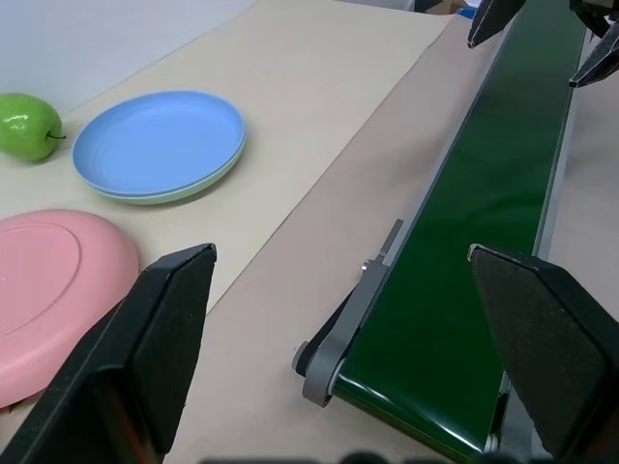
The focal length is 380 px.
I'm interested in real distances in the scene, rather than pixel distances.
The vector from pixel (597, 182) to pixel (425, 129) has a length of 184 mm.
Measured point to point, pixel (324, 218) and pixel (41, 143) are 336 mm apart.
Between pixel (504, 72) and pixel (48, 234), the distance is 481 mm.
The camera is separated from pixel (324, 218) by 370 mm.
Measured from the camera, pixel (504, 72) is 418 mm away.
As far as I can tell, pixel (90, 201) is 402 mm from the camera.
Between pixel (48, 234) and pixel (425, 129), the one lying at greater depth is pixel (425, 129).
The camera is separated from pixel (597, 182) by 373 mm.
